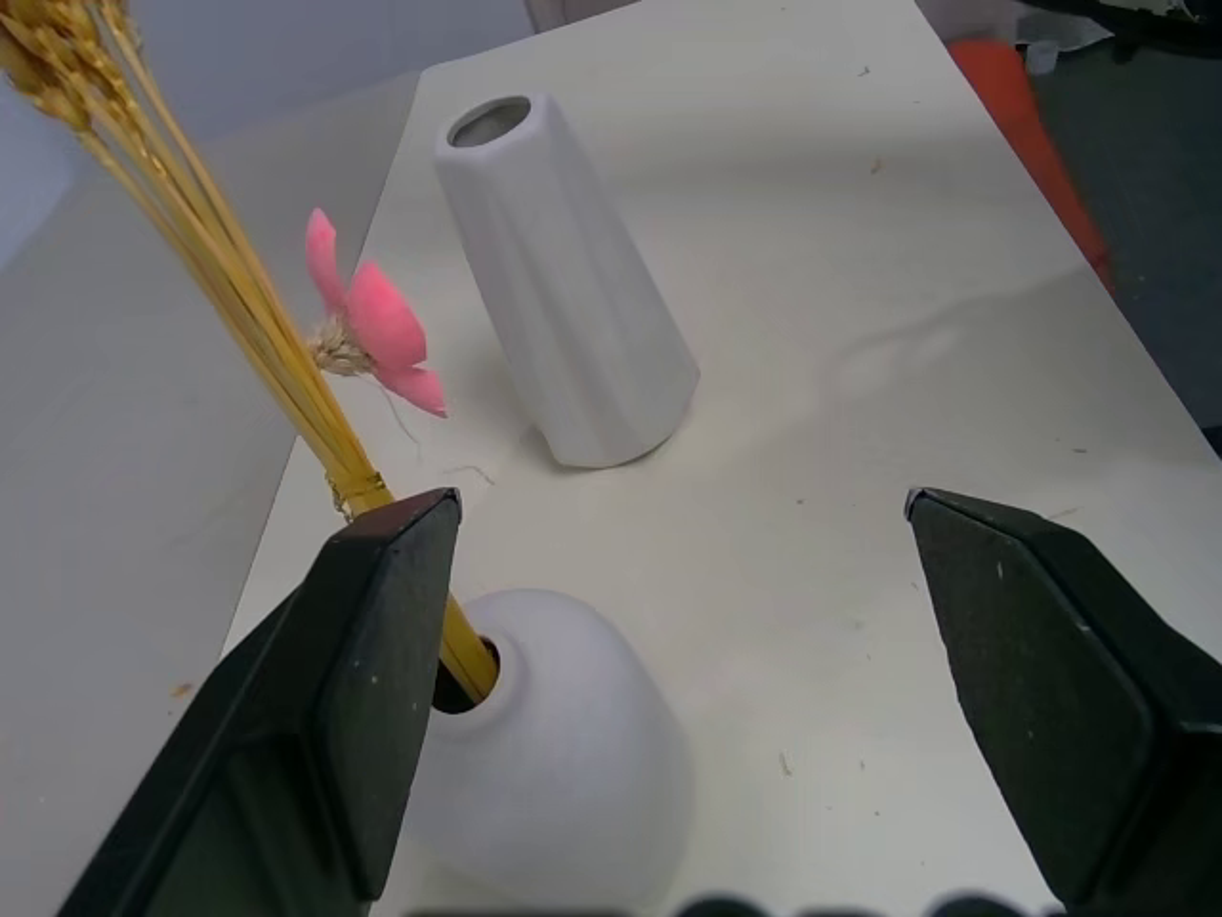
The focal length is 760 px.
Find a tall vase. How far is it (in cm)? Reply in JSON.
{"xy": [604, 373], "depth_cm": 29.0}
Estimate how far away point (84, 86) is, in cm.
11.5
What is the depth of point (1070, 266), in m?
0.310
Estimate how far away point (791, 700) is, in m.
0.238
